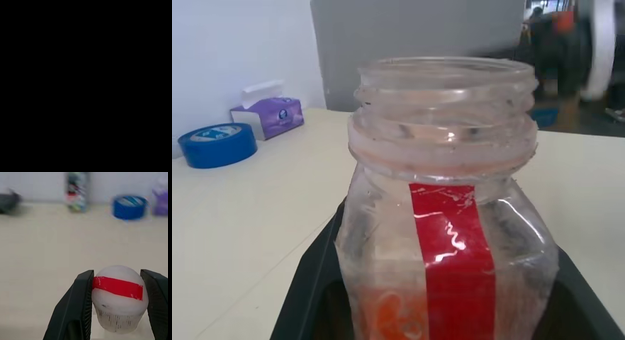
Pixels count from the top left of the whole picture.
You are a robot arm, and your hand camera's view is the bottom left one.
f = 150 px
(1) Do you know how wide the white cap near (119, 297) is in centimetres? Roughly is fine.
Solution: That'd be about 3 centimeters.
(2) Where along the depth axis is the white cap near (119, 297), counting from the camera in centimetres? Roughly is fine.
Solution: Close to 7 centimeters.
